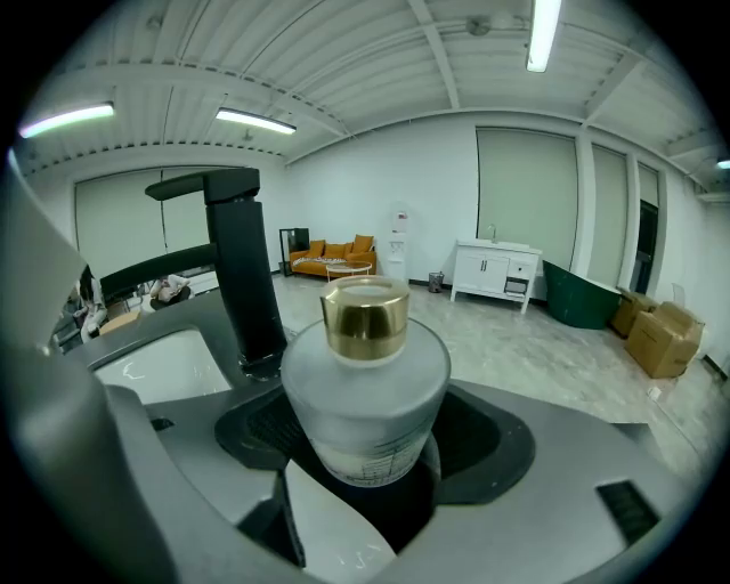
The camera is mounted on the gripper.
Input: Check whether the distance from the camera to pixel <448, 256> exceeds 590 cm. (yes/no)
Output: No.
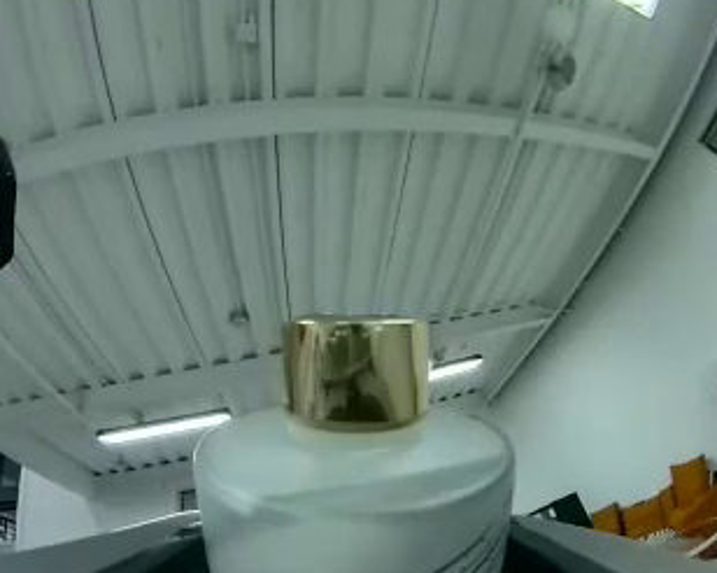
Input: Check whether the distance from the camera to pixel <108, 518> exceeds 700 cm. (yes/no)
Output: No.
